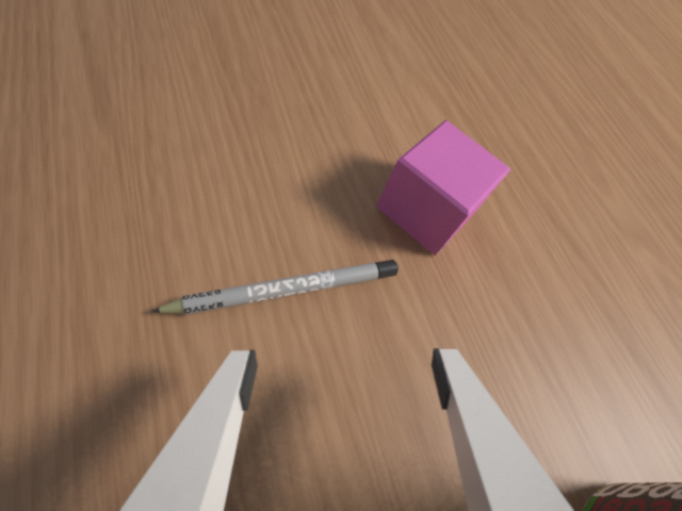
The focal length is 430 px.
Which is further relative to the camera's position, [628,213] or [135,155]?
[628,213]

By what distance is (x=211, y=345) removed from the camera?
0.544 feet

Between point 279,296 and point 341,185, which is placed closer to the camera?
point 279,296

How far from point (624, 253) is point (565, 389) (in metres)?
0.09

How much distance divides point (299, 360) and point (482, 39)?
263 mm

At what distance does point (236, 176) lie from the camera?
20.6cm

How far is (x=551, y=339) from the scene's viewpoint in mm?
197

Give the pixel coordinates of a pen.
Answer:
[279, 287]

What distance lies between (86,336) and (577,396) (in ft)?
0.66

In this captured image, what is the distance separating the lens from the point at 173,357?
6.34 inches

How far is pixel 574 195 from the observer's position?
0.803 feet

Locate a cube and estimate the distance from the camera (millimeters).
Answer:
(440,185), 177 millimeters

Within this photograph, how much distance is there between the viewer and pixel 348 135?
0.23 metres

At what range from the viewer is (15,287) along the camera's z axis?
0.16 m

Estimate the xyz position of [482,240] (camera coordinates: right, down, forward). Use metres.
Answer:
(0.072, -0.008, 0.216)

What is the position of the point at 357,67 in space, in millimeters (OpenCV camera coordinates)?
(10, -116, 261)

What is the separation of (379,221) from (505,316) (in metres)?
0.07

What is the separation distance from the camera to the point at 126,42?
9.20 inches

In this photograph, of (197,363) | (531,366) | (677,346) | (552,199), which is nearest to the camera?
(197,363)
